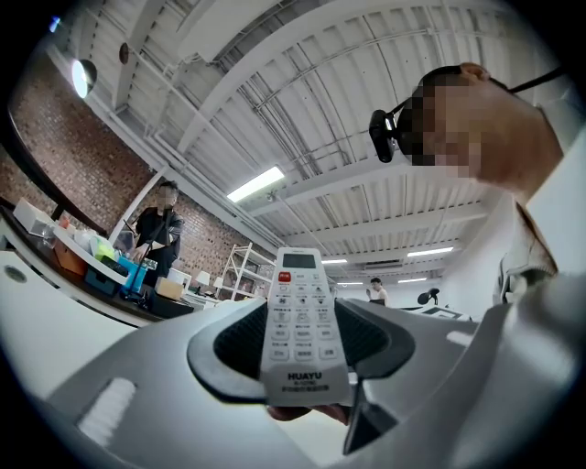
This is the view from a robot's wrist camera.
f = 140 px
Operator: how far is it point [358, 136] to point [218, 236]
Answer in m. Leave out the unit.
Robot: 3.23
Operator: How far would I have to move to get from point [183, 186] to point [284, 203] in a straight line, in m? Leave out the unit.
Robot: 2.12
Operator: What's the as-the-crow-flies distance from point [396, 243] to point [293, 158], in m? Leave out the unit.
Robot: 3.62
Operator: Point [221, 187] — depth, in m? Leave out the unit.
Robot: 2.93
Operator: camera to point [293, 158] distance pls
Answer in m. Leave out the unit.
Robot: 2.09
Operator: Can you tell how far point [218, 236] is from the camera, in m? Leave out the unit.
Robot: 2.87
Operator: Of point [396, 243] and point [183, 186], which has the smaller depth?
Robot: point [183, 186]
